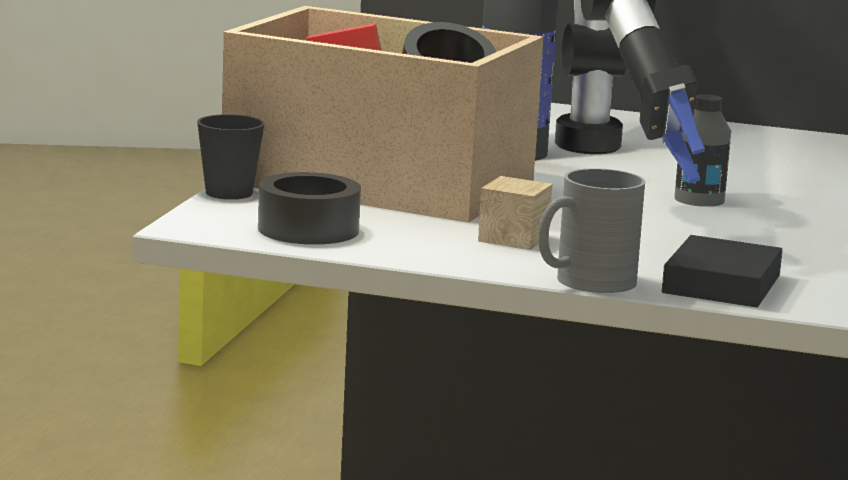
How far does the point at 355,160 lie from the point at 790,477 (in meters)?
0.926

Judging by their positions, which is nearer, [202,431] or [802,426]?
[802,426]

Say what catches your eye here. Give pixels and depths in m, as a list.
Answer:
- cube (512, 212): 2.140 m
- bottle (708, 160): 2.327 m

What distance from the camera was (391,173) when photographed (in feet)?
7.388

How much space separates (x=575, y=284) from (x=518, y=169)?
35.3 cm

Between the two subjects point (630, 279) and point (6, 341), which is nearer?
point (630, 279)

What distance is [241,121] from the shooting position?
2.303 meters

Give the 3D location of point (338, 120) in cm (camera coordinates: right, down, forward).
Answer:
(-9.2, -12.9, 226.2)

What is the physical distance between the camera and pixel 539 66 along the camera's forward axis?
7.751ft

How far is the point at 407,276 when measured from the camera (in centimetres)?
205.6

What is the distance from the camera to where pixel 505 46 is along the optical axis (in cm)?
236.8

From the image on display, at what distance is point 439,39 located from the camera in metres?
2.328

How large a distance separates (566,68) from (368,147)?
39.2 cm

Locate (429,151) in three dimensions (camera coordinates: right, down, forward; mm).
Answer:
(6, -94, 2227)

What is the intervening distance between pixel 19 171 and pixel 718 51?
242.6 centimetres

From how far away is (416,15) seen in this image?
2832 mm

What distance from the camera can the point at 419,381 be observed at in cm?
297.2
